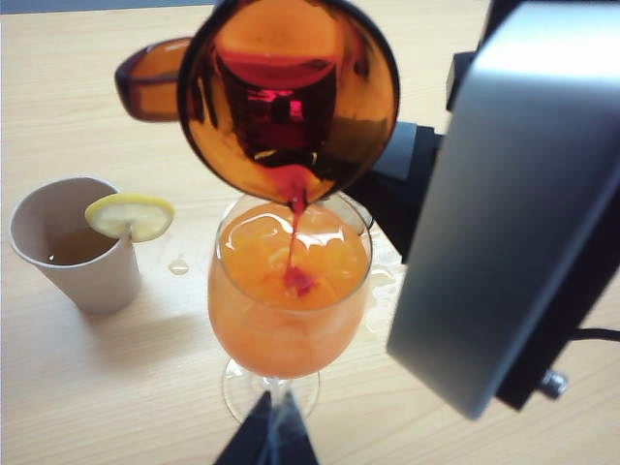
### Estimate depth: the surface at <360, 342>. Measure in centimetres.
Roughly 37 centimetres.

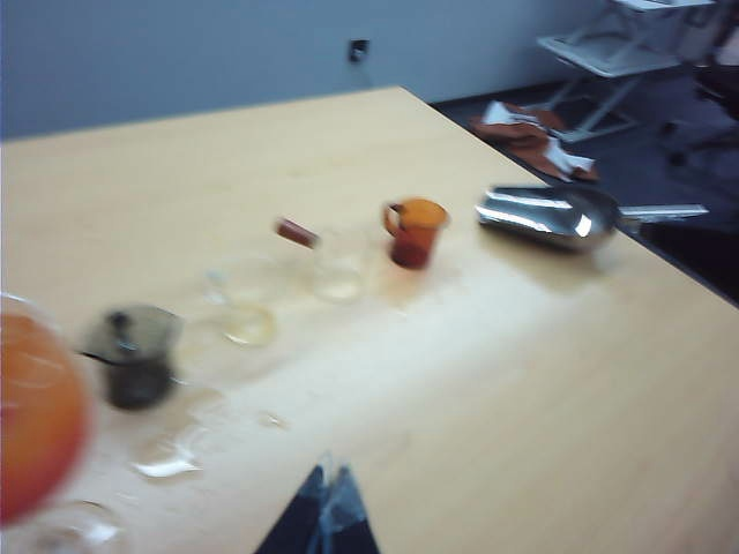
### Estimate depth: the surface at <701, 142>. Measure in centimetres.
Roughly 287 centimetres.

